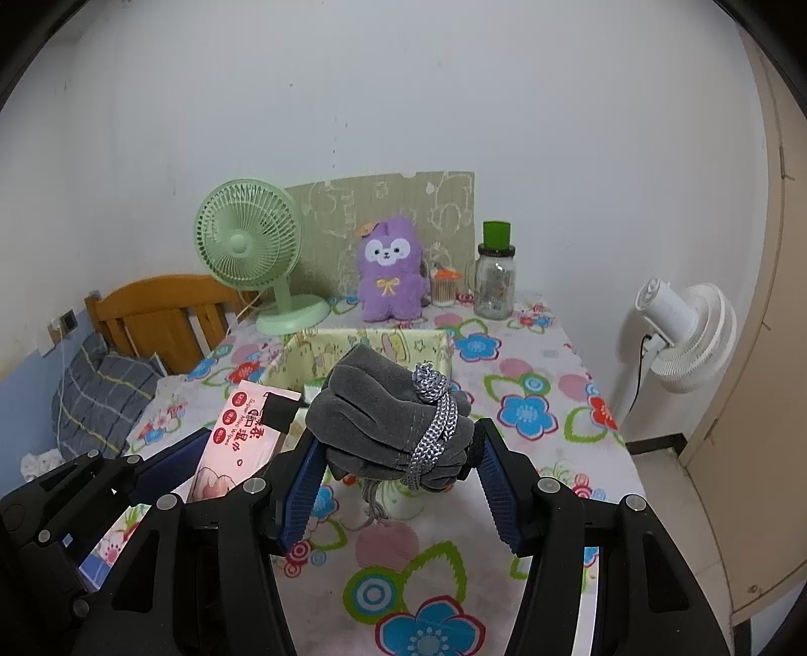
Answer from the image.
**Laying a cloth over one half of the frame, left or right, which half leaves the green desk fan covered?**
left

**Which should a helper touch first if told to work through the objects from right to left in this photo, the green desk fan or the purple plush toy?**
the purple plush toy

